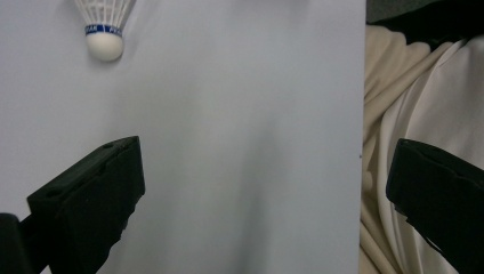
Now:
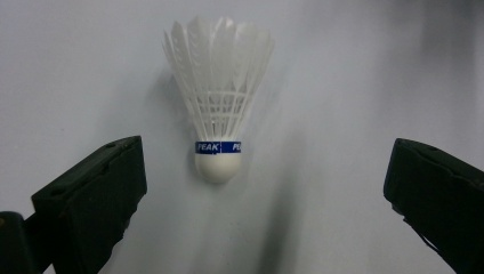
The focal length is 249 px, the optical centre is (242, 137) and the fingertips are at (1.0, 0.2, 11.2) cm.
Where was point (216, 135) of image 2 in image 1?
[96, 20]
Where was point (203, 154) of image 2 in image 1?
[89, 34]
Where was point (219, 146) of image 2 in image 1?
[99, 28]
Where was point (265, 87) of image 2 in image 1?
out of view
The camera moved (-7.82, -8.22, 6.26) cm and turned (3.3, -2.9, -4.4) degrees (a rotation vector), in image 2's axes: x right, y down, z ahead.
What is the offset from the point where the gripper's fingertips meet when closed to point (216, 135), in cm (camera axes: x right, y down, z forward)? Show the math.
In image 1: (96, 20)
Lens distortion: small
Without the rotation = (96, 20) rotated by (-3.3, 2.9, 4.4) degrees = (124, 30)
Parallax in y = 30 - 135 = -105 px
Pixels from centre = 30 - 137 = -107 px
Depth = (focal length * move down - pixels from centre * move ahead) / parallax = (249 * (-8.22) - (-107) * 6.26) / (-105) = (-2046.78 - (-669.82)) / (-105) = -1376.96 / (-105) = 13.1 cm
Right of the camera = (x - centre x) * depth / focal length = (216 - 242) * 13.1 / 249 = -1.4 cm
Down from the camera = (y - centre y) * depth / focal length = (135 - 137) * 13.1 / 249 = -0.1 cm
From the fingertips = (right, down, depth) - fingertips = (-1.4, -0.1, 13.1) - (1.0, 0.2, 11.2) = (-2.4, -0.3, 1.9) cm
Between the fingers? no
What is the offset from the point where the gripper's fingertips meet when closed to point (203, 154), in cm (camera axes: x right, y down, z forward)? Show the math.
In image 1: (89, 34)
Lens distortion: small
Without the rotation = (89, 34) rotated by (-3.3, 2.9, 4.4) degrees = (116, 43)
Parallax in y = 43 - 154 = -111 px
Pixels from centre = 43 - 137 = -94 px
Depth = (focal length * move down - pixels from centre * move ahead) / parallax = (249 * (-8.22) - (-94) * 6.26) / (-111) = (-2046.78 - (-588.44)) / (-111) = -1458.34 / (-111) = 13.1 cm
Right of the camera = (x - centre x) * depth / focal length = (203 - 242) * 13.1 / 249 = -2.1 cm
Down from the camera = (y - centre y) * depth / focal length = (154 - 137) * 13.1 / 249 = 0.9 cm
From the fingertips = (right, down, depth) - fingertips = (-2.1, 0.9, 13.1) - (1.0, 0.2, 11.2) = (-3.1, 0.7, 1.9) cm
Between the fingers? no
